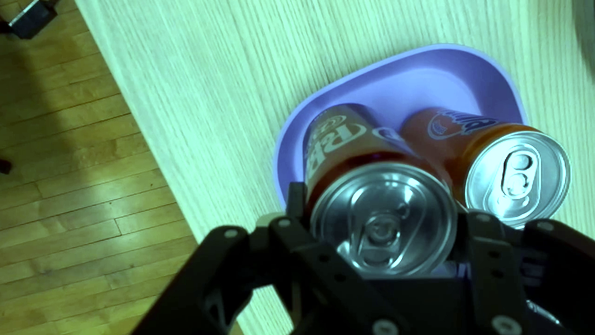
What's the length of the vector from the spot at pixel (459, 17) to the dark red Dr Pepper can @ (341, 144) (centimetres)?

17.7 cm

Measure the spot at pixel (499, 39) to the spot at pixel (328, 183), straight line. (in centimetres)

21.5 cm

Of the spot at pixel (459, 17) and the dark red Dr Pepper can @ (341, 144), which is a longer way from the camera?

The spot at pixel (459, 17)

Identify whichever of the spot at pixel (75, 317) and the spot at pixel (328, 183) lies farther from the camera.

The spot at pixel (75, 317)

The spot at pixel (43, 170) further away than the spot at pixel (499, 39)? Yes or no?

Yes

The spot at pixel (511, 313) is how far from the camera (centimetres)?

7.4 cm

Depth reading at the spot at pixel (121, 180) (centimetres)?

102.7 cm

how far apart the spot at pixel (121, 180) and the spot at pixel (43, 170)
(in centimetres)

22.7 cm

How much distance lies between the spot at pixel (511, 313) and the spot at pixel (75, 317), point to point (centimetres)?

144.0 cm

